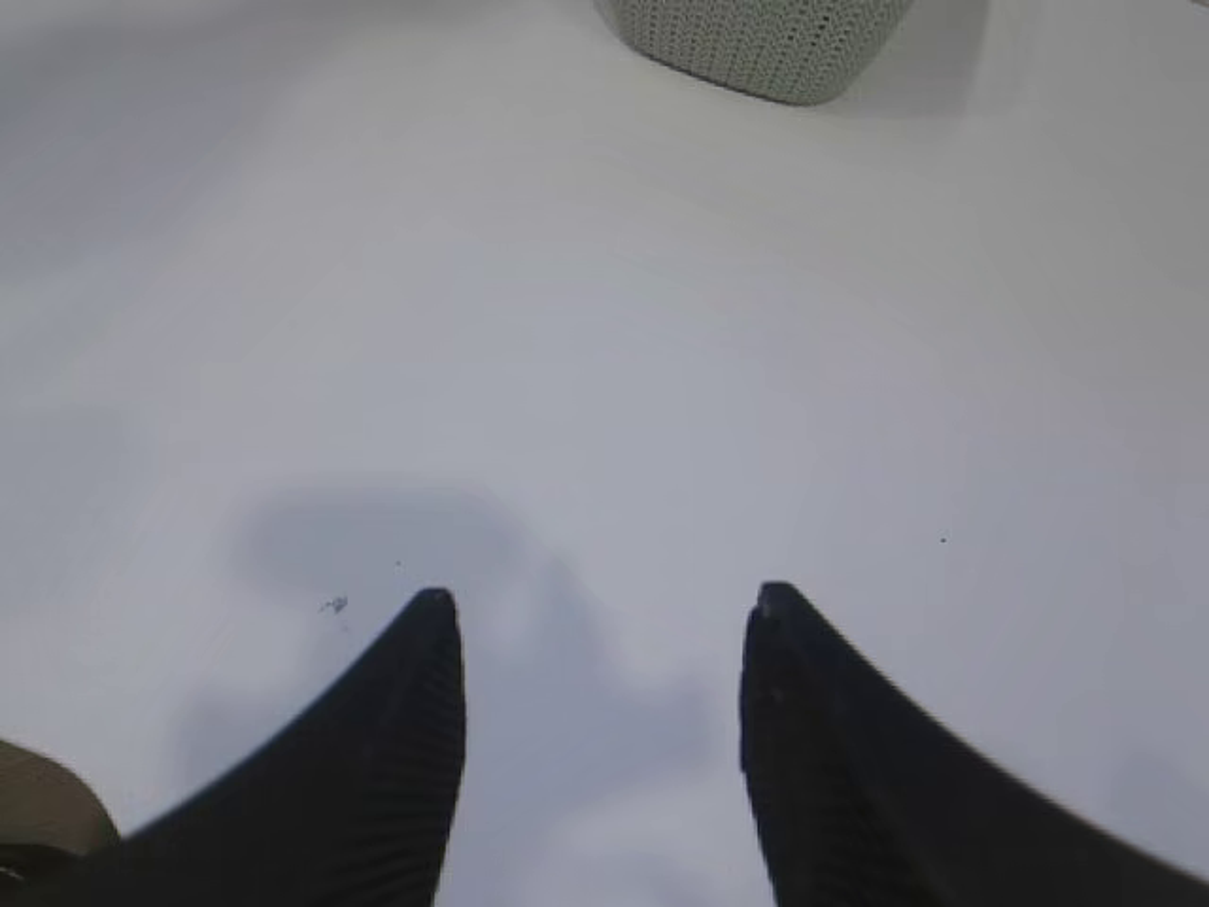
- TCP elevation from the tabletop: 19.7 centimeters.
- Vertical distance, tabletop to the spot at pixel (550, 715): 0.0 centimeters.
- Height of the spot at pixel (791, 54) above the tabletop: 3.3 centimeters.
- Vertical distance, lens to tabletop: 31.5 centimeters.
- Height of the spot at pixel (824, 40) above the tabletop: 4.6 centimeters.
